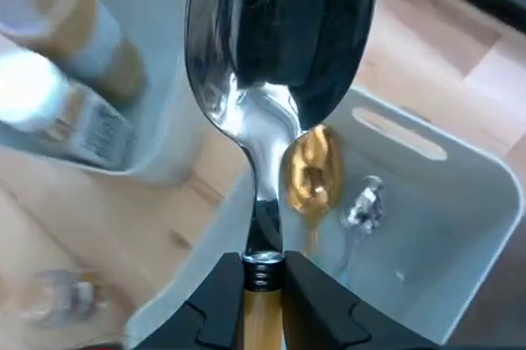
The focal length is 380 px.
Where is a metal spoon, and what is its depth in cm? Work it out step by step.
Position in the image: (363, 215)
Endpoints: (340, 214), (370, 233)
Apparent size = sqrt((370 - 340)**2 + (233 - 214)**2) = 36 px
Actual size ~ 2.4 cm
Distance = focal length * actual size / apparent size = 380 * 2.4 / 36 = 25.3 cm
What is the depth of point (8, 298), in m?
0.322
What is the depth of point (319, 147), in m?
0.255
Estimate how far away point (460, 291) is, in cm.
19.2
